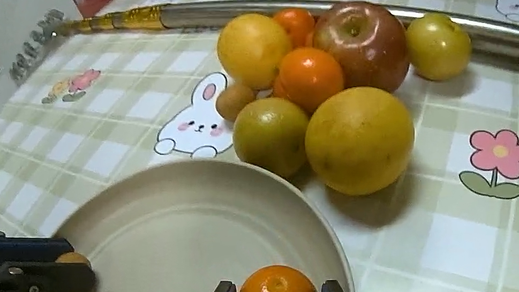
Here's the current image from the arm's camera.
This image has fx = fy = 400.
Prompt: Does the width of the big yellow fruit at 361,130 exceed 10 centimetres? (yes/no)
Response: no

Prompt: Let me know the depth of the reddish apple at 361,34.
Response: approx. 0.226 metres

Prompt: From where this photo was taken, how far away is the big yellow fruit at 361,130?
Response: approx. 0.185 metres

